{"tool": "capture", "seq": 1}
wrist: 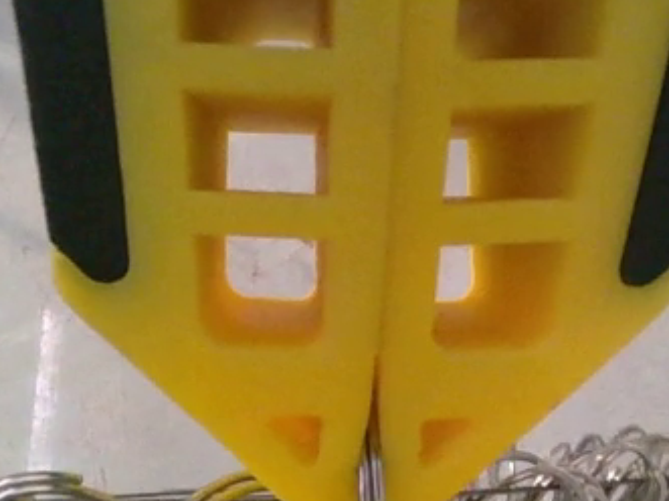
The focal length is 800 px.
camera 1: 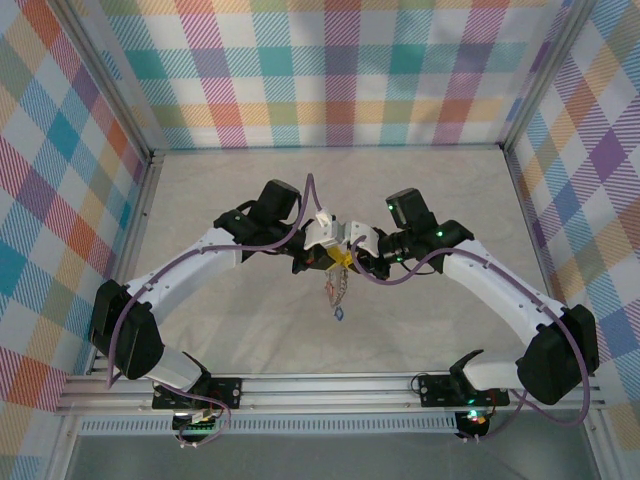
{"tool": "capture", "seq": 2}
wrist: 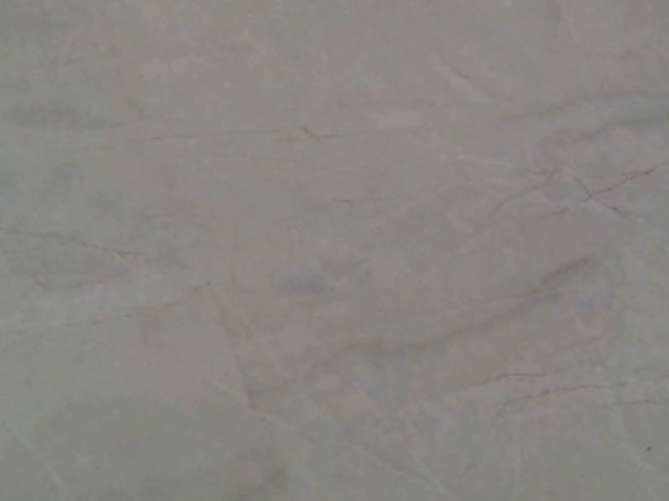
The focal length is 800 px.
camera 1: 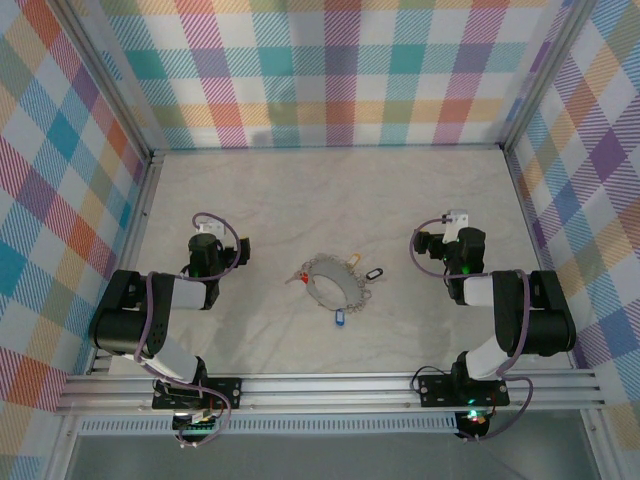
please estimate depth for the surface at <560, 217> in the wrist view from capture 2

21.7 centimeters

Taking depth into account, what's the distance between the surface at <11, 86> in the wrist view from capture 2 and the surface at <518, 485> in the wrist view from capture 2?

21.9 centimeters

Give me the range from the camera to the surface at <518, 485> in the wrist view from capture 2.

16.9 centimeters

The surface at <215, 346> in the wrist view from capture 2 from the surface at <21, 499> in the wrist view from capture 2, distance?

5.6 centimeters

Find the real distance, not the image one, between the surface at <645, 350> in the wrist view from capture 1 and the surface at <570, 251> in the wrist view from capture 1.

27.3 centimeters

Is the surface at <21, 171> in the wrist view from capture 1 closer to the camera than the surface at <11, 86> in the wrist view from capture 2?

no

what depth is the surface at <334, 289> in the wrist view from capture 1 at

6.1 centimeters

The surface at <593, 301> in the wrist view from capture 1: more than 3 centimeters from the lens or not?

yes

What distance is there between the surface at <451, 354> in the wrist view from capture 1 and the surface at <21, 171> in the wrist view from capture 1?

32.8 centimeters

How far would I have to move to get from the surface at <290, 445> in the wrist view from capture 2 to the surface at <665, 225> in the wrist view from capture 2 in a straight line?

11.6 centimeters

